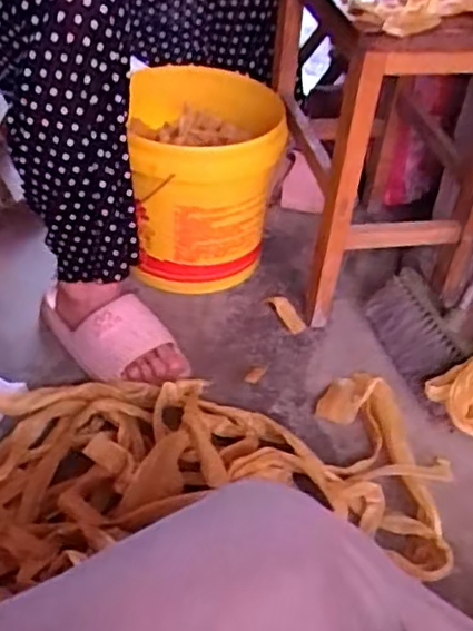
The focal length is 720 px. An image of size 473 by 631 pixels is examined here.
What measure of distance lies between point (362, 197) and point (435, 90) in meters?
0.22

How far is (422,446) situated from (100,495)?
38.7 cm

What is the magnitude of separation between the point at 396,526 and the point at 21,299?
58.8cm

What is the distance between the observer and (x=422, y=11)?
0.75 meters

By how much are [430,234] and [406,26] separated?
0.29 m

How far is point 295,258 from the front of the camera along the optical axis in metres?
1.14

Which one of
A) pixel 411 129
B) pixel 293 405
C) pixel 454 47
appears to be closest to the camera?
pixel 454 47

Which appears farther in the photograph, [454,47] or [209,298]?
[209,298]

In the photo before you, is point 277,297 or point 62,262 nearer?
point 62,262

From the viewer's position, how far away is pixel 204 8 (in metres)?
1.03

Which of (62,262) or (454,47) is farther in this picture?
(62,262)

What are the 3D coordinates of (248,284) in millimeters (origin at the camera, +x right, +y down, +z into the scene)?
(18, -46, 1080)

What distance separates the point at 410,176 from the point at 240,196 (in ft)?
1.27

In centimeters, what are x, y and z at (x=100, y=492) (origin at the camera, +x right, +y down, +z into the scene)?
(-14.2, 18.6, 75.7)

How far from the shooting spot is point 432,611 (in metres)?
0.46

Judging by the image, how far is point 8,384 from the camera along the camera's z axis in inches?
33.46

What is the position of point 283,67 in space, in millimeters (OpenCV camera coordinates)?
(70, -371, 1095)

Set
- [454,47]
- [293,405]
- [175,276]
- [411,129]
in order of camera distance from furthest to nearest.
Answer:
[411,129]
[175,276]
[293,405]
[454,47]

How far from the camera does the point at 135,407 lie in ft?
2.79

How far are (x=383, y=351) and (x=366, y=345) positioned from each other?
2.4cm

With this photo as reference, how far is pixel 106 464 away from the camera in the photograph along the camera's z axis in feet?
2.51

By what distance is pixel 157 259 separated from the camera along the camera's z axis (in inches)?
40.39

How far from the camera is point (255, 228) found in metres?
1.04
